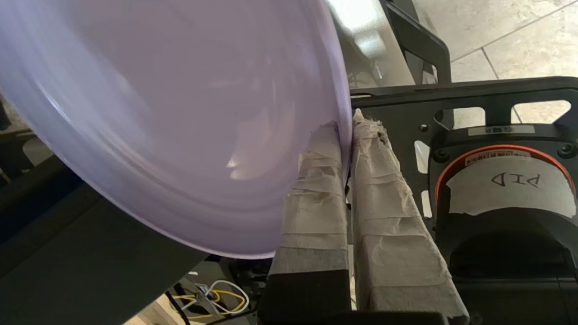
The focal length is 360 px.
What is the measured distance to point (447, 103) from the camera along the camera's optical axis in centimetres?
24.9

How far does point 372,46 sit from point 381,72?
0.126 ft

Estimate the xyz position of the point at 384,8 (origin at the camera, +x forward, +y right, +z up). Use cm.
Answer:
(43.3, 11.9, 19.2)

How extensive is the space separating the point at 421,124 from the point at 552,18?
20.11 inches

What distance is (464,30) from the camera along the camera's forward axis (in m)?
0.628

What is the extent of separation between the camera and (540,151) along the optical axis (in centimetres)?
21.5

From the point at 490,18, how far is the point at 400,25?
0.272 metres

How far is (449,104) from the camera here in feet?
0.817

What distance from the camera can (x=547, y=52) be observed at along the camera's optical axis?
0.602m

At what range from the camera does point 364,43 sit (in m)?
0.454

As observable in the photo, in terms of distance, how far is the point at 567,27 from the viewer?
0.563 m

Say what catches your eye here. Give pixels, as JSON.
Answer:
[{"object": "plate", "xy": [141, 92]}]

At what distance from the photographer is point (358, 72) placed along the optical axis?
480 mm

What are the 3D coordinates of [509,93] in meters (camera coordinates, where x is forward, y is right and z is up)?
(0.229, 0.149, 0.046)
